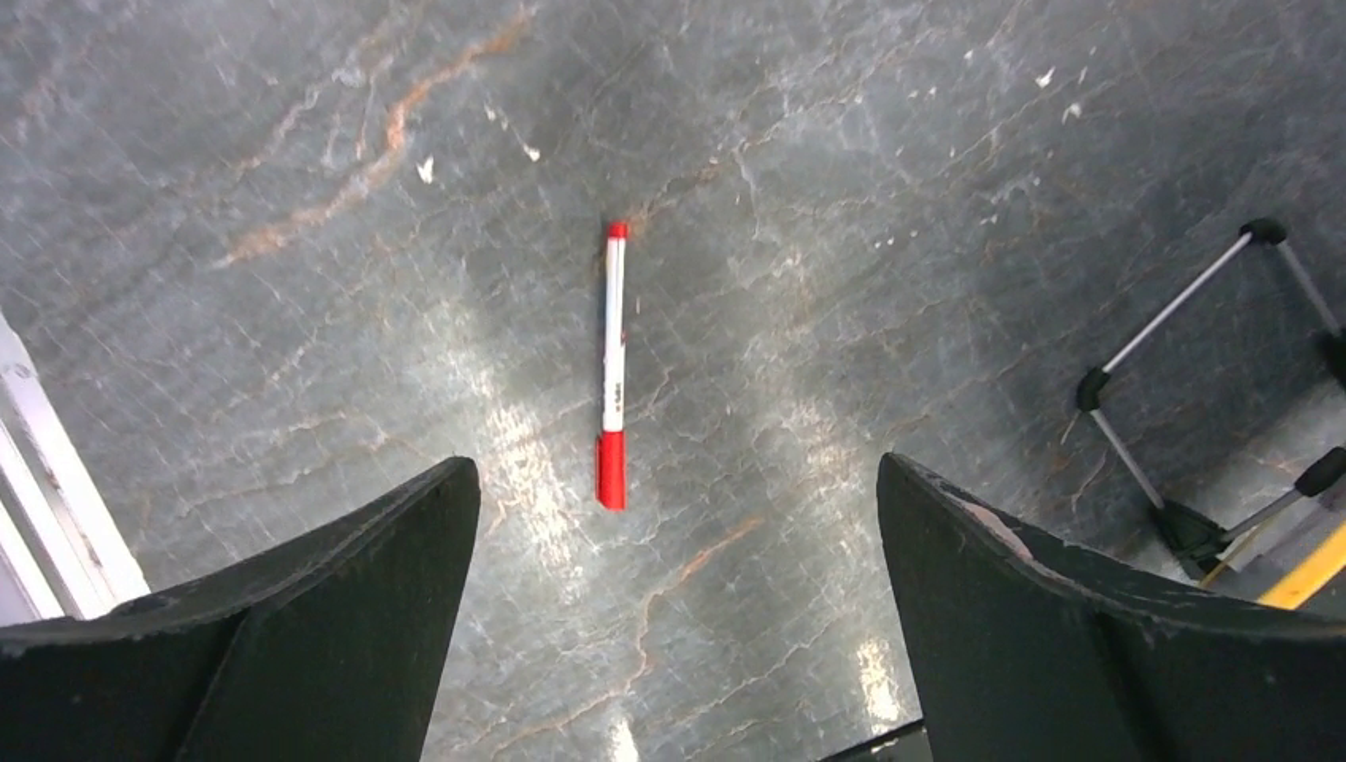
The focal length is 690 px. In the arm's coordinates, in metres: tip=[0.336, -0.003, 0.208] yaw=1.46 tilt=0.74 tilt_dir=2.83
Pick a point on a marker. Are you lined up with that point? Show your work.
Marker: at (615, 340)
Where the gripper would land if it went straight down: (609, 359)
Gap right in the picture ~ 0.003 m
Gap up in the picture ~ 0.009 m
Picture right, in the arm's axes = (cos(yaw), sin(yaw)) = (cos(1.46), sin(1.46)) = (0.111, 0.994)
Picture up, in the arm's axes = (-sin(yaw), cos(yaw)) = (-0.994, 0.111)
Move = gap right * picture right + gap up * picture up = 0.003 * (0.111, 0.994) + 0.009 * (-0.994, 0.111) = (-0.009, 0.004) m
Goal = tip + move = (0.336, -0.003) + (-0.009, 0.004) = (0.327, 0.001) m
Distance to move = sqrt((-0.009)**2 + 0.004**2) = 0.010 m
Lined up (within 0.02 m)? 0.010 < 0.02, so yes
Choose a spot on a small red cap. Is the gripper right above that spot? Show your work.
Small red cap: at (610, 443)
Where the gripper would land if it went straight down: (609, 359)
Gap right in the picture ~ -0.001 m
Gap up in the picture ~ -0.041 m
Picture right, in the arm's axes = (cos(yaw), sin(yaw)) = (cos(1.46), sin(1.46)) = (0.111, 0.994)
Picture up, in the arm's axes = (-sin(yaw), cos(yaw)) = (-0.994, 0.111)
Move = gap right * picture right + gap up * picture up = -0.001 * (0.111, 0.994) + (-0.041) * (-0.994, 0.111) = (0.041, -0.006) m
Goal = tip + move = (0.336, -0.003) + (0.041, -0.006) = (0.377, -0.009) m
Distance to move = sqrt(0.041**2 + (-0.006)**2) = 0.041 m
Lined up (within 0.02 m)? 0.041 >= 0.02, so no
